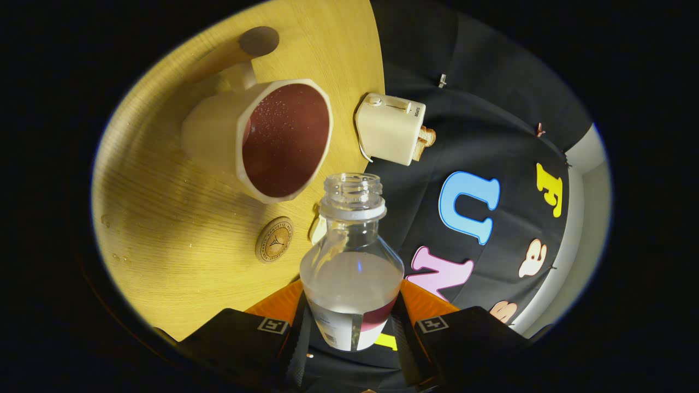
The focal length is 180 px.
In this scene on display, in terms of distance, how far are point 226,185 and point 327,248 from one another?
0.463 ft

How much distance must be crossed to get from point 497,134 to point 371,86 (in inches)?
29.05

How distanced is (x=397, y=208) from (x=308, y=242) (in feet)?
1.36

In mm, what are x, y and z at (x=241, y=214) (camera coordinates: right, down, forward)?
(-134, 15, 185)

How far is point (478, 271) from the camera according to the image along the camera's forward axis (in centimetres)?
60.4

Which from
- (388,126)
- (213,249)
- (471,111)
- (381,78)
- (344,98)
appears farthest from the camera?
(471,111)

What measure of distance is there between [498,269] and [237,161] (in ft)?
3.23

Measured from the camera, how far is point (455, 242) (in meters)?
0.64

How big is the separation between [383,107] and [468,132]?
0.60 meters

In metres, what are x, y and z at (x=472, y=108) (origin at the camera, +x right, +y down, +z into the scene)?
(0.642, -0.593, 0.675)

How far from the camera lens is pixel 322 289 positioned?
0.08 meters

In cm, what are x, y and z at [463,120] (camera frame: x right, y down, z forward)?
(55.2, -48.1, 68.3)

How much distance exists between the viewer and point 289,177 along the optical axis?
11.8 centimetres

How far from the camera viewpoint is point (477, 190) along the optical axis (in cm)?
64.6

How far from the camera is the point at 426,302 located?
8.5 centimetres

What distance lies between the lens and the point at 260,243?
224mm

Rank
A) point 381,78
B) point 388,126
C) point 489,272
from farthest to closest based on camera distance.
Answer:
point 489,272
point 381,78
point 388,126

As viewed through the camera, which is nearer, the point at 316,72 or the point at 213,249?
the point at 213,249

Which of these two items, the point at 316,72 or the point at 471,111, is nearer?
the point at 316,72

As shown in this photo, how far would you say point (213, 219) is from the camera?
143 mm

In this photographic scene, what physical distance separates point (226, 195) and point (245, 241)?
0.269ft

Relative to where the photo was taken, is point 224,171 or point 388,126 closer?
point 224,171

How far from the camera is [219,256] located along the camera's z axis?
0.521ft
